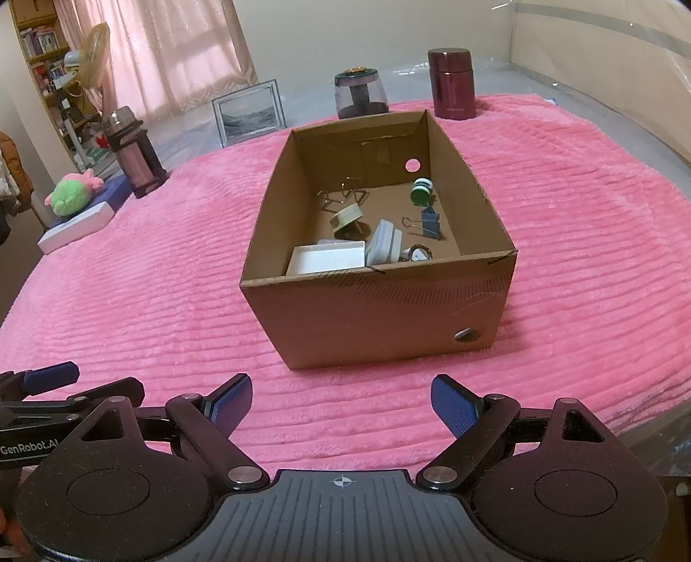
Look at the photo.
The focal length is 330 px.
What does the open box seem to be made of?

Brown cardboard

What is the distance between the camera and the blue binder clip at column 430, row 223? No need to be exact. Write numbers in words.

Seventeen inches

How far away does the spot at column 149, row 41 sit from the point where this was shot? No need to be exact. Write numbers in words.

Sixty-one inches

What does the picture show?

A black gripper faces an open box of small items on a pink cover, with a few containers and other objects behind it.

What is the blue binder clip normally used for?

It is used for holding sheets of paper together.

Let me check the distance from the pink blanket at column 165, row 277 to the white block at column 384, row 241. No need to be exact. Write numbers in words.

Fifteen inches

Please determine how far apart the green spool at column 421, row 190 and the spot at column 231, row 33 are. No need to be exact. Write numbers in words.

Eighty-one inches

